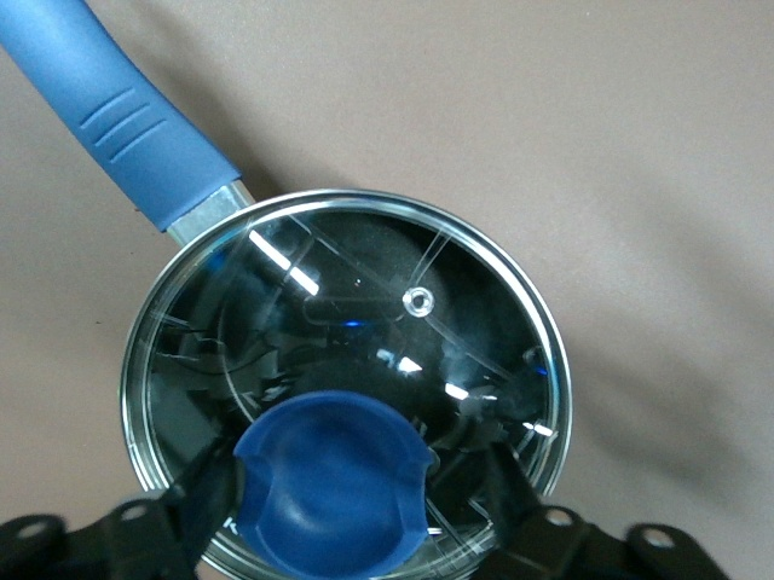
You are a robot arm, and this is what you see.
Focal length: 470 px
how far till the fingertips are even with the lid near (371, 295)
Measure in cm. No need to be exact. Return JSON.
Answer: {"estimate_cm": 3}
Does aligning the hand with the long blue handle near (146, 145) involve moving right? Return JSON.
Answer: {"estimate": false}
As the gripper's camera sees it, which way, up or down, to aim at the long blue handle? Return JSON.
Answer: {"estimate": "up"}
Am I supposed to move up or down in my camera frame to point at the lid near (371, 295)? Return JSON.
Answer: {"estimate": "up"}
